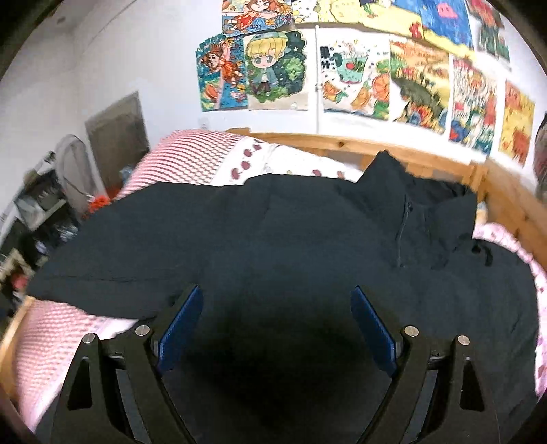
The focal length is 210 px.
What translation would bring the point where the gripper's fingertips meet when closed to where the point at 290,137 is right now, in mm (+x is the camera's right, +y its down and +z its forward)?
(56, -400, 644)

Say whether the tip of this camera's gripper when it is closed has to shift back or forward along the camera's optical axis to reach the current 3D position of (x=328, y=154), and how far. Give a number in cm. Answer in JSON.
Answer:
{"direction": "forward", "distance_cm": 64.3}

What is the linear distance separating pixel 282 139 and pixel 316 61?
36.2 centimetres

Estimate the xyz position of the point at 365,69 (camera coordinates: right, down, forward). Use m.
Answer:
(0.331, -0.589, 0.549)

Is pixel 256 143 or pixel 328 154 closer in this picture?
pixel 256 143

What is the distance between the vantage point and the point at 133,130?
1.023 meters

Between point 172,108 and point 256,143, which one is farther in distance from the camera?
point 172,108

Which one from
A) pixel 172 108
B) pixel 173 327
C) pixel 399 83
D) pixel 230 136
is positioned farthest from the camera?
pixel 172 108

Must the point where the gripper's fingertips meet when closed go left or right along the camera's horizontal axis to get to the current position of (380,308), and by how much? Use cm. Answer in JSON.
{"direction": "right", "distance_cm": 4.5}

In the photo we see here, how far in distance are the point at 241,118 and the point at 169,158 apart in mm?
678

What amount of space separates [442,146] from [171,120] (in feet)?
4.312

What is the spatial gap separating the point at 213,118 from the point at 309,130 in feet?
1.498

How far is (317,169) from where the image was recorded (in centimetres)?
31.9

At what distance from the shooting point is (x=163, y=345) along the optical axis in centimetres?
6.2

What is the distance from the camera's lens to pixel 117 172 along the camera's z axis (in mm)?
1307

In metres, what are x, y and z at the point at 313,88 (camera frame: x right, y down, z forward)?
(0.146, -0.544, 0.663)

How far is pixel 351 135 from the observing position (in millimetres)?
735

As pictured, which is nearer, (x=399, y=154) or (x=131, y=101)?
(x=399, y=154)

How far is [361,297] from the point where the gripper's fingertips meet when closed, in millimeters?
56

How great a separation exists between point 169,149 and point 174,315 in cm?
28.7

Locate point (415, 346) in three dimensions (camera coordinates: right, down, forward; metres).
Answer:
(0.052, 0.044, 0.056)

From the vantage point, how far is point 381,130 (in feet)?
2.227

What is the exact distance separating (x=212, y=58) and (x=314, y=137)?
23.55 inches

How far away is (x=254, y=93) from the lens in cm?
73.8

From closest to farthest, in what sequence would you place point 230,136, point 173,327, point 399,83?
point 173,327 → point 230,136 → point 399,83

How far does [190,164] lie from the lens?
26.7 cm

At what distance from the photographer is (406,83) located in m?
0.520
